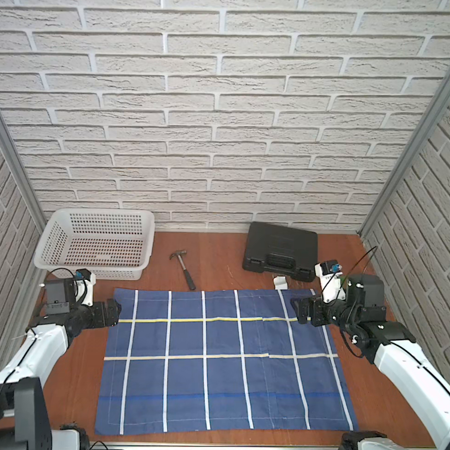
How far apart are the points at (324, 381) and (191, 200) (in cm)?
69.8
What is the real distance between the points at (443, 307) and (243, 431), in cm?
62.0
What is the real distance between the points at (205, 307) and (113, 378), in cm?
33.3
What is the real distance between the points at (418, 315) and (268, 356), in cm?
47.0
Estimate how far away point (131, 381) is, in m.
0.90
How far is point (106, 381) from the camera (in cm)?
88.5
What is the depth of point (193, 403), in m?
0.85
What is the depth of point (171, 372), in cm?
90.0
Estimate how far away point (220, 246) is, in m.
1.19
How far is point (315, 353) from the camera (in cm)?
93.8
